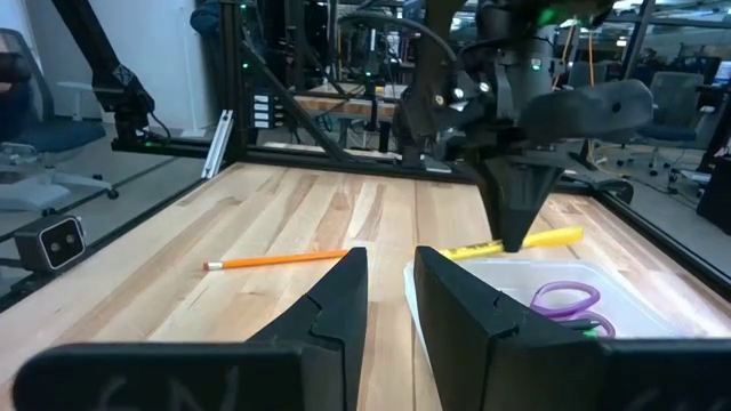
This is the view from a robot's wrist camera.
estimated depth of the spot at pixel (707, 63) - 3510 millimetres.
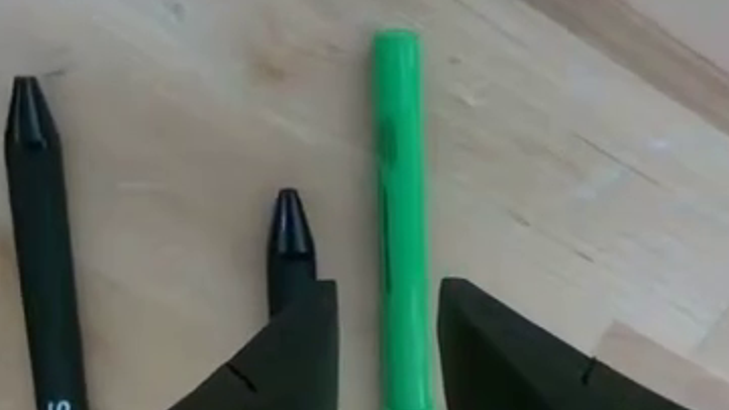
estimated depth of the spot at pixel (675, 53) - 129 millimetres.
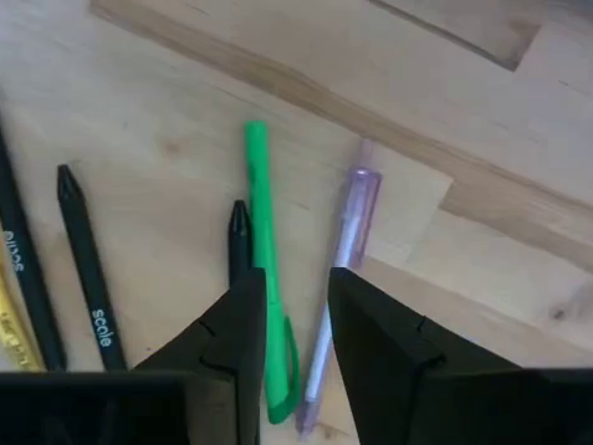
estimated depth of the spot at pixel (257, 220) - 164 millimetres.
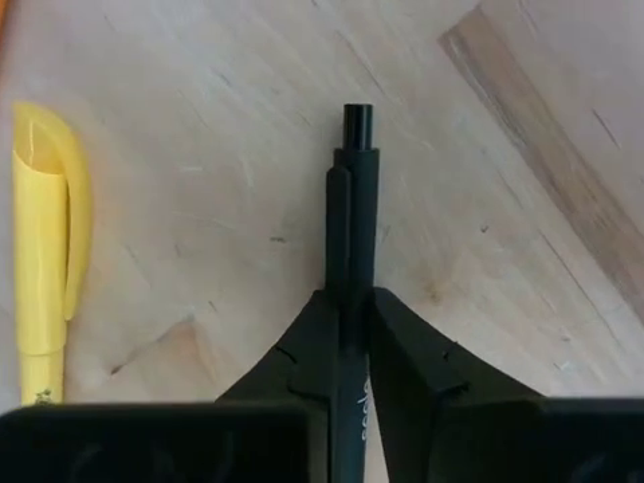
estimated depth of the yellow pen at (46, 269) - 93 millimetres.
